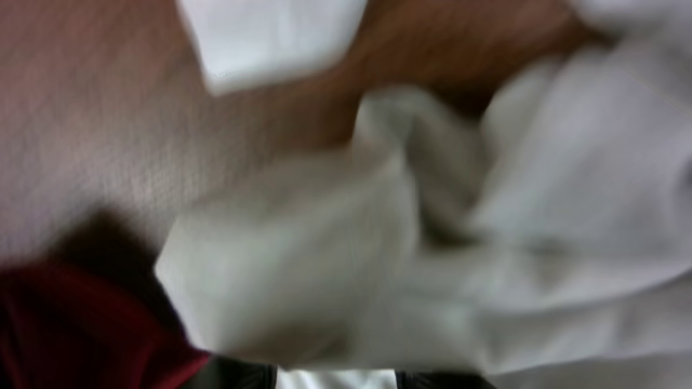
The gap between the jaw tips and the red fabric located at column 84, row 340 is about 78 mm.
